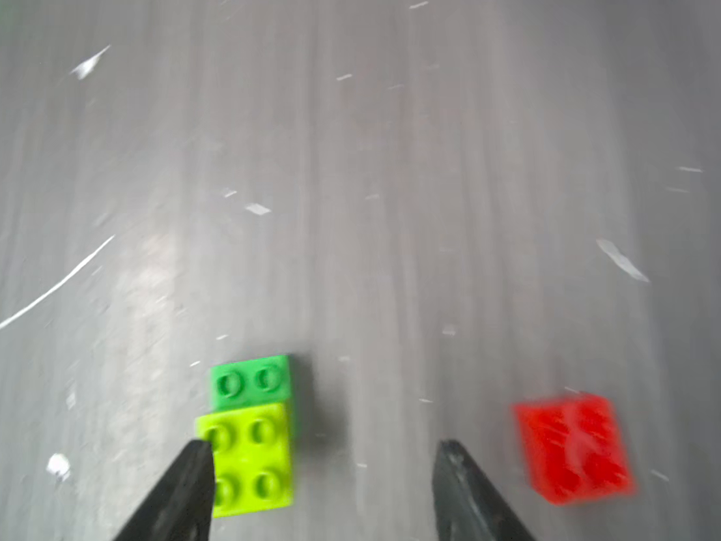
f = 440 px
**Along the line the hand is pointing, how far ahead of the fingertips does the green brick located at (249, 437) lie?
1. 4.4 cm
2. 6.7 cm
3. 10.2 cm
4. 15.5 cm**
1

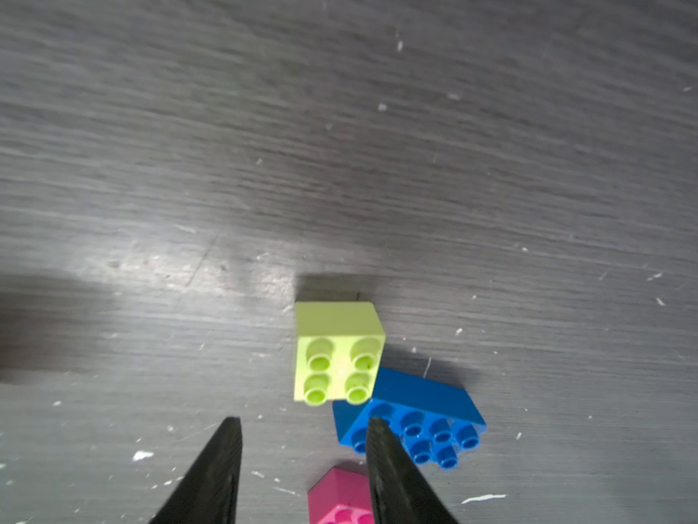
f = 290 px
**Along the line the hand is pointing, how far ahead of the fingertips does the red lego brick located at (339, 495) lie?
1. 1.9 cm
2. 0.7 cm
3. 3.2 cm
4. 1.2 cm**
3

